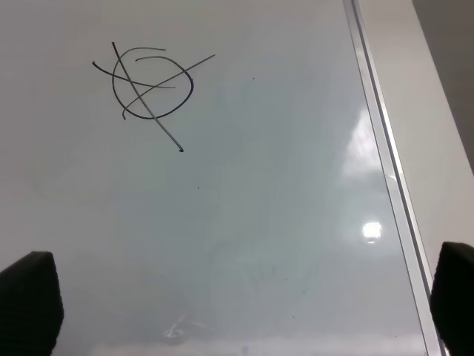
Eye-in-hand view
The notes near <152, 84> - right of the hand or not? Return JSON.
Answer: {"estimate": false}
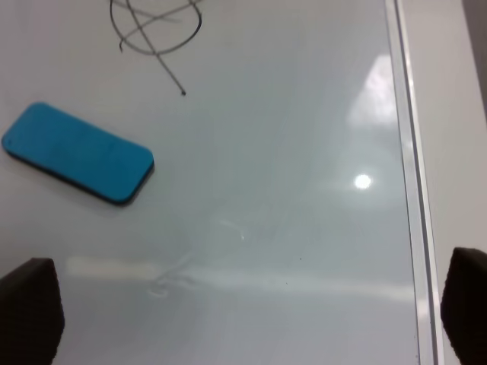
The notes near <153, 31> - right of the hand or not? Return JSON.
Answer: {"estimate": false}
